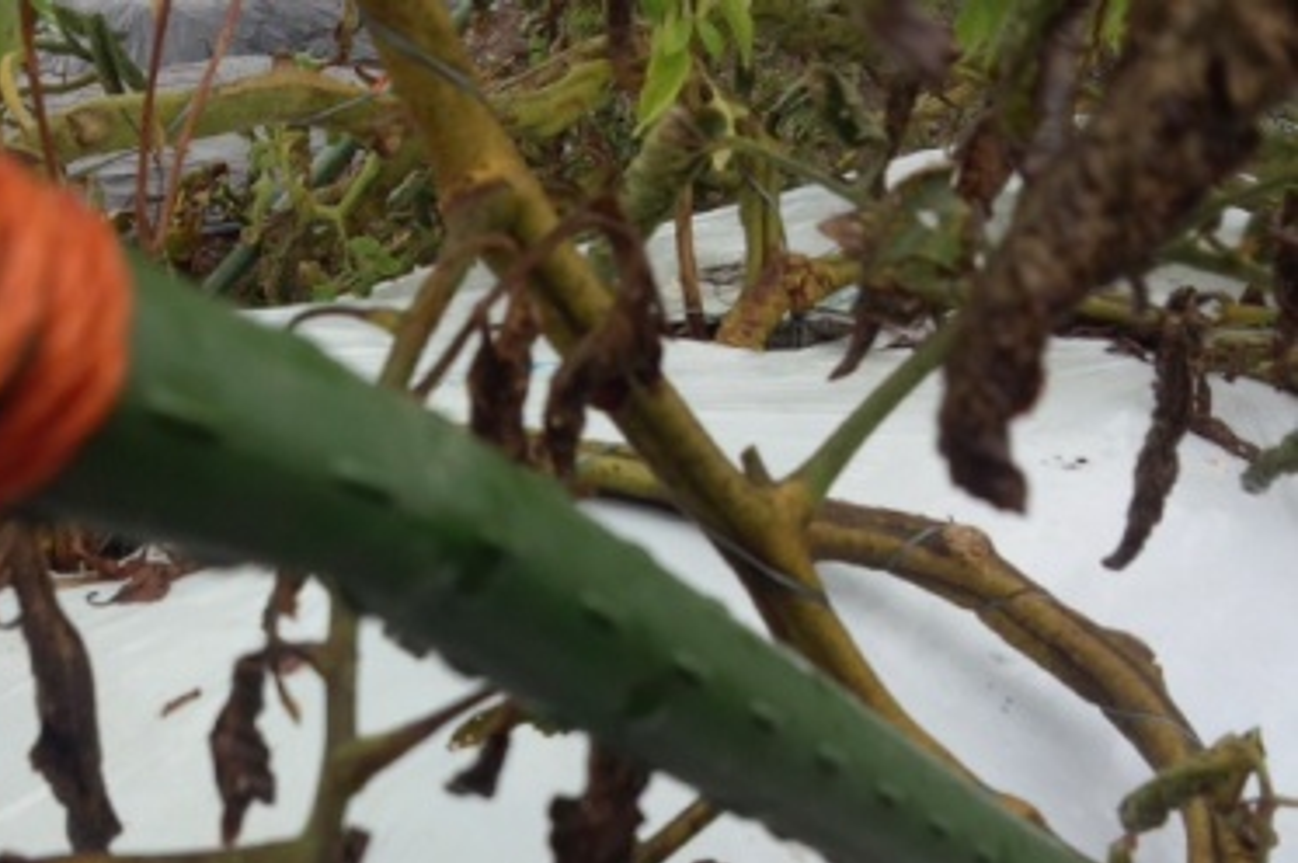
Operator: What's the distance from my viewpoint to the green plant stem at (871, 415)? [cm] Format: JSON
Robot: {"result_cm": 61.2}
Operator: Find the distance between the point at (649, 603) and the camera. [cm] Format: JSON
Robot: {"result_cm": 42.5}
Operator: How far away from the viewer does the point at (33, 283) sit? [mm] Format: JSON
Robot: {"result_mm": 360}
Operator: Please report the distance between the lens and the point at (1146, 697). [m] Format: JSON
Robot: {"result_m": 0.813}
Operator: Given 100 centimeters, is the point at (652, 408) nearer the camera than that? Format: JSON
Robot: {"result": true}
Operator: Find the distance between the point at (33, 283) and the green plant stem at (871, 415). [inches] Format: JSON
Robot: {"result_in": 11.7}
